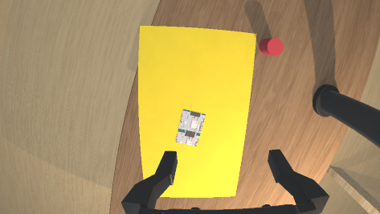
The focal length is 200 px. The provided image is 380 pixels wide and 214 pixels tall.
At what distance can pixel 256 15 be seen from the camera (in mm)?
406

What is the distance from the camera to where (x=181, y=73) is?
17.40 inches

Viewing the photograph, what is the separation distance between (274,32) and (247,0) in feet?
0.318

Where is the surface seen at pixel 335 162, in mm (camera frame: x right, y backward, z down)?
(1383, -1546, 555)

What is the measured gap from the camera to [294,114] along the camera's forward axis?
1.573 ft

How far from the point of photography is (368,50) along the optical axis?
1.407 feet

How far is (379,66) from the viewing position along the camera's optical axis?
127.5cm

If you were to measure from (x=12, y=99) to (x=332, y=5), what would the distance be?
2.113 metres

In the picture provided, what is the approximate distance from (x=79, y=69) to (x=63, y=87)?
19.5cm

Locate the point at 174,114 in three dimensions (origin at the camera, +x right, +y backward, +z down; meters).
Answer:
(-0.035, -0.469, 0.018)

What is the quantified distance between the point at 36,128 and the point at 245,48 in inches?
67.87

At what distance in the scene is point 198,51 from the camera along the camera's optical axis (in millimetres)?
429

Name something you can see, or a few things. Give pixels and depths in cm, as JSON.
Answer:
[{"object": "cylinder", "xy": [271, 46], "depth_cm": 38.0}, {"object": "card", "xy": [190, 127], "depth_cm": 47.9}]

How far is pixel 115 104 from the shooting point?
52.02 inches

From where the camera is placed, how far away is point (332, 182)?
5.321ft
